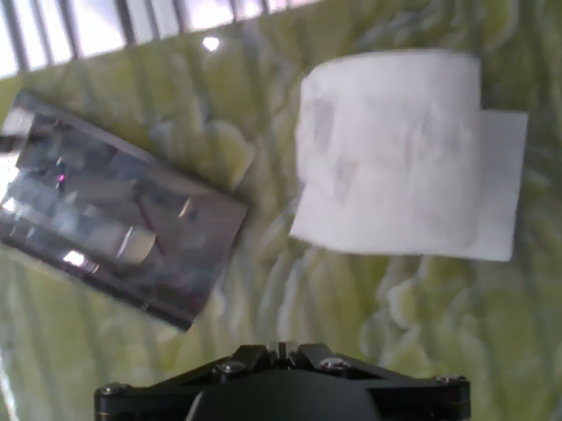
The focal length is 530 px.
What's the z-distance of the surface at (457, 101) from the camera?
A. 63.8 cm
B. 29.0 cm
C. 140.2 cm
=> B.
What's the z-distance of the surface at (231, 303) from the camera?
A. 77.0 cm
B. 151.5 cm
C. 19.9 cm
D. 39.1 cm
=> D.
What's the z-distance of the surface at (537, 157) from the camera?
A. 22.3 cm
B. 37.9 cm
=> B.
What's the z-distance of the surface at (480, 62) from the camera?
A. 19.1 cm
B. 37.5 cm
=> B.
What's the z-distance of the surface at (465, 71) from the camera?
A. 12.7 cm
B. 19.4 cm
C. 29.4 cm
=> C.
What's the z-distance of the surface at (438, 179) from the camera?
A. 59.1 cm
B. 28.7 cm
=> B.
